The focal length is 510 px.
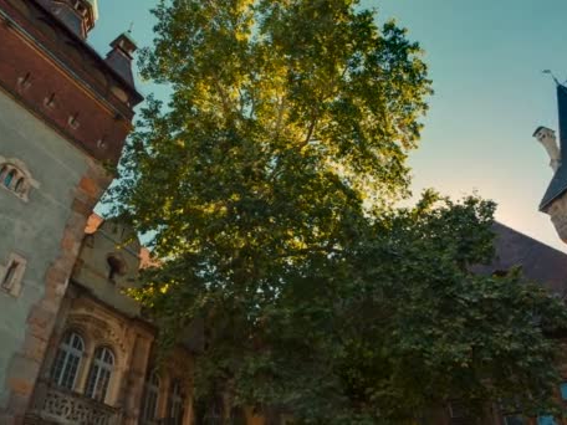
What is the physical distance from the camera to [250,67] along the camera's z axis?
19.4 meters

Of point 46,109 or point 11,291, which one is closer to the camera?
point 11,291

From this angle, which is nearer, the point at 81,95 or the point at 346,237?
the point at 346,237

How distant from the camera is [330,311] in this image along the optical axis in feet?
42.6

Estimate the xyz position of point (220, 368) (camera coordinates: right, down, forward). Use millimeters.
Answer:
(-1726, 4286, 14102)

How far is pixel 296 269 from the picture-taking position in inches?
584

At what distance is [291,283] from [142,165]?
20.5 feet

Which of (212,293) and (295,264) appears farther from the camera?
(295,264)

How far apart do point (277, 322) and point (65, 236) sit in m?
7.96

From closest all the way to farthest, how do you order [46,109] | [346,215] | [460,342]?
[460,342], [346,215], [46,109]

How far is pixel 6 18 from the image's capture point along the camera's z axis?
17598mm

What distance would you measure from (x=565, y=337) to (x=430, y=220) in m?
8.00

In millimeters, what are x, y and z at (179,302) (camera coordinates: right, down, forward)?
(-2848, 2472, 14056)

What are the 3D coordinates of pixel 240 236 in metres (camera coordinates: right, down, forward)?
(-1.22, 0.69, 14.62)

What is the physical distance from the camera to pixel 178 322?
14.4m

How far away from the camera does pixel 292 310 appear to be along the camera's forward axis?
41.7 ft

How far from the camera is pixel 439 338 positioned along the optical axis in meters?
12.4

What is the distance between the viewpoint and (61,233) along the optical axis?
1635 centimetres

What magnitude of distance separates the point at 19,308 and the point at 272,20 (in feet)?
43.2

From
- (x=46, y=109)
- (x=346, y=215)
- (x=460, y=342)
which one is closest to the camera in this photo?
(x=460, y=342)

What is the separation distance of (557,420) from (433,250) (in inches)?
334

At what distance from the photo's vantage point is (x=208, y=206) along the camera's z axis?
15373 millimetres

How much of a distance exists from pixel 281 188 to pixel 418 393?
6.78 m
